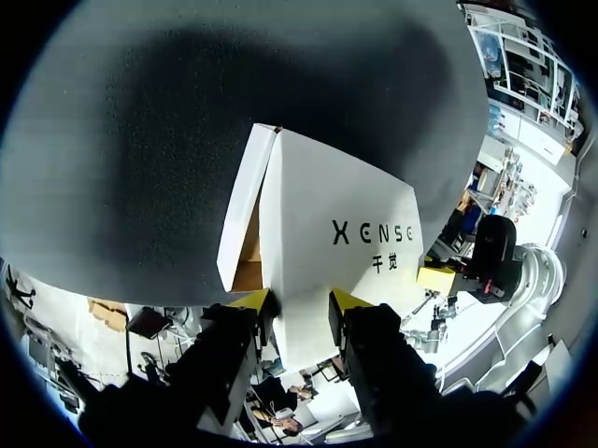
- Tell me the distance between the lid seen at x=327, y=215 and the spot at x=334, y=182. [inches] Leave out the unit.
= 1.0
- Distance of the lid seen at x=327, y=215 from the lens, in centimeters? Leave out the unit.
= 12.9
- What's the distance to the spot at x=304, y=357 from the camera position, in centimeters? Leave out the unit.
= 11.3
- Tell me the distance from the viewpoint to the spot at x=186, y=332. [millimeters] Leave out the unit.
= 813
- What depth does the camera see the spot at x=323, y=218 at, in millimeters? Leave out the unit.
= 127
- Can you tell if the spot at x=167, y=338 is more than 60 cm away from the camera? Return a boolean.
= true
